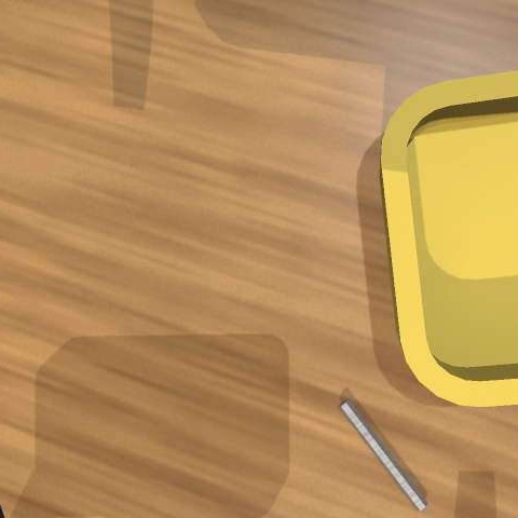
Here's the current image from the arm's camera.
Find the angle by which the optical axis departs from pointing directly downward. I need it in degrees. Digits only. 11
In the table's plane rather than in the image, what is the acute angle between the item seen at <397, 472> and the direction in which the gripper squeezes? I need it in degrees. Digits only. 53
